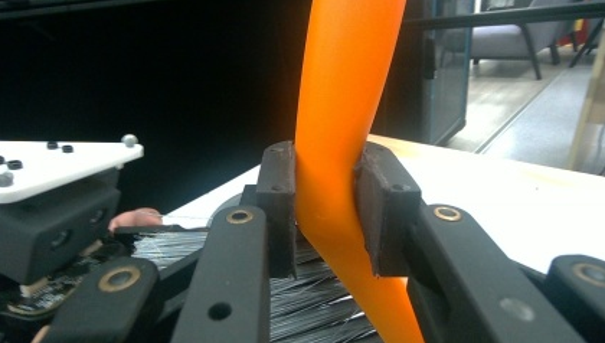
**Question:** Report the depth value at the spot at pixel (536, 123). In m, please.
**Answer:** 2.034 metres

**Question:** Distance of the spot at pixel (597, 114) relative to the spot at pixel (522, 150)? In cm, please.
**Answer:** 56.0 centimetres

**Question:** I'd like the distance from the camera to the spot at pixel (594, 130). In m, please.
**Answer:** 1.222 metres

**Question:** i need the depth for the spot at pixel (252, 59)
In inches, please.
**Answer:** 49.4 inches

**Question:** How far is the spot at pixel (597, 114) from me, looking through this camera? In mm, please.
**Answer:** 1201 millimetres

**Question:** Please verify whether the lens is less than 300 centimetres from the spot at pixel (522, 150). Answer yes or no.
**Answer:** yes

